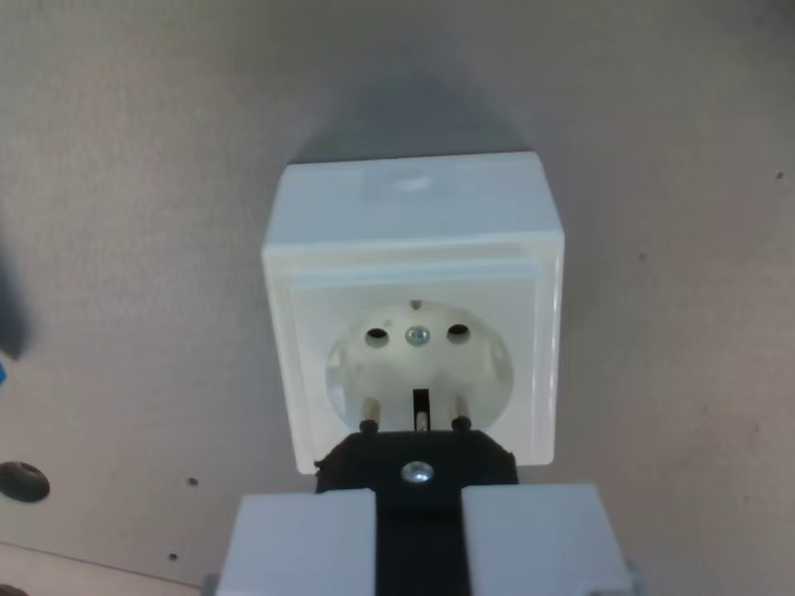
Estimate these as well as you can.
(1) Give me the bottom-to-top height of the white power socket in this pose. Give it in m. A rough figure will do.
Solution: 0.05
